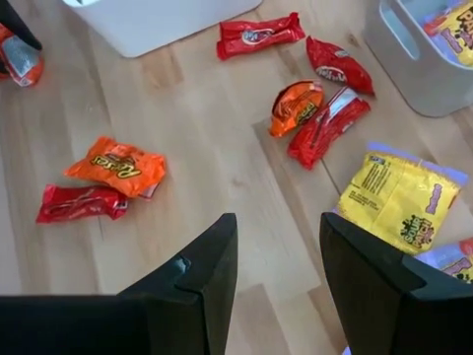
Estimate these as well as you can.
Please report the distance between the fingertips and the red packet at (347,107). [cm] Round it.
Roughly 20 cm
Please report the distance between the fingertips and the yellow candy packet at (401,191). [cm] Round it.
Roughly 17 cm
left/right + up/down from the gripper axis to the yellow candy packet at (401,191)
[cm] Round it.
Right by 10 cm; down by 4 cm
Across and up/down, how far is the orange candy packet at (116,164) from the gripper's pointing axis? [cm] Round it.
Left by 14 cm; down by 4 cm
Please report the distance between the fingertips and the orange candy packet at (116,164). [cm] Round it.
Roughly 23 cm
